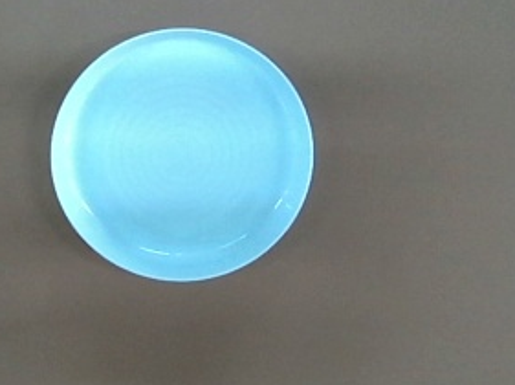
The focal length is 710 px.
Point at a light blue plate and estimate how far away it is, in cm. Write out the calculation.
Location: (180, 132)
Opposite edges: (52, 154), (312, 154)
Apparent size = 312 - 52 = 260 px
Real size: about 18.4 cm
Depth = focal length * real size / apparent size = 710 * 18.4 / 260 = 50.2 cm
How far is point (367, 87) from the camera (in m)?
0.504
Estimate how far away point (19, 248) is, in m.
0.538
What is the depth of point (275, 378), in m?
0.577
